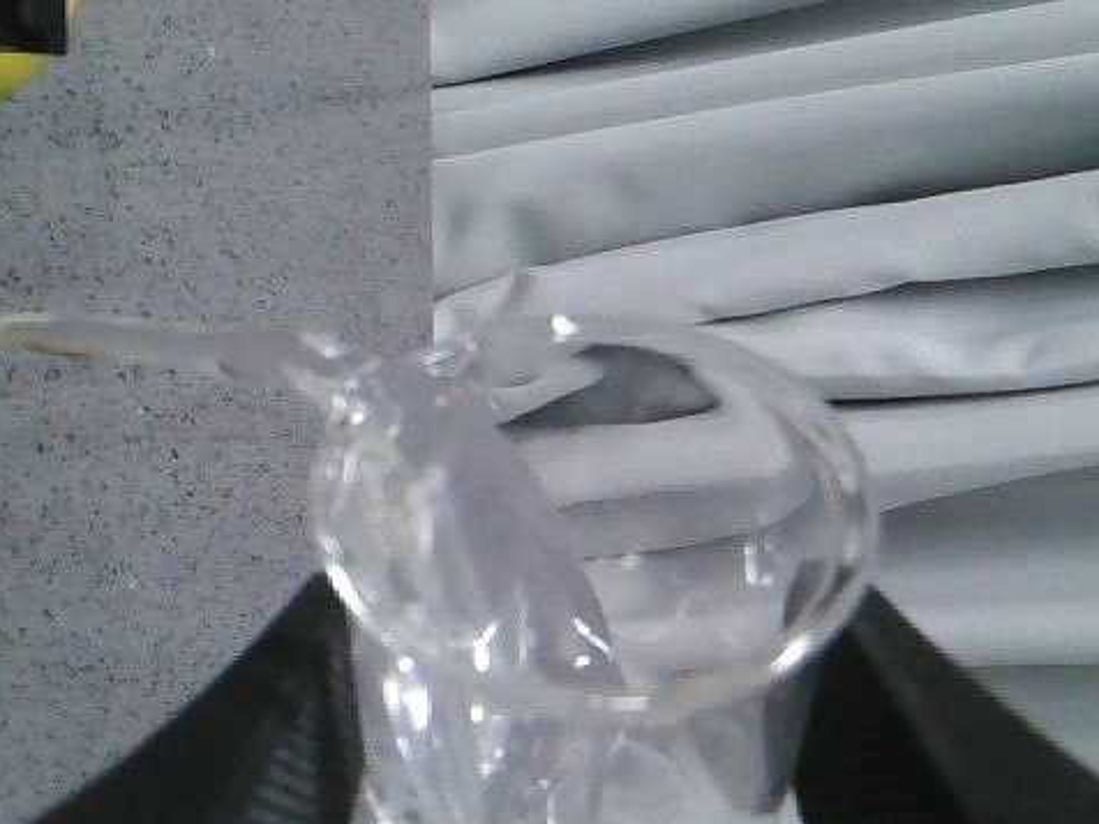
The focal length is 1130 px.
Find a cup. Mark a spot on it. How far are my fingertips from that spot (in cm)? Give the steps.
Where the fingertips would meet: at (600, 651), depth ≈ 11.7 cm
Cup: at (596, 529), depth ≈ 14.3 cm
Ahead = object depth - fingertip depth = 14.3 - 11.7 = 2.6 cm
Right of the fingertips ≈ 0.0 cm
Down from the fingertips ≈ -0.8 cm
Total distance = √(ahead² + right² + down²) = √(2.6² + 0.0² + (-0.8)²) = 2.7 cm
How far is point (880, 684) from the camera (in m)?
0.09
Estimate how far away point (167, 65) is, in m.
0.42
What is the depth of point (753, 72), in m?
0.57
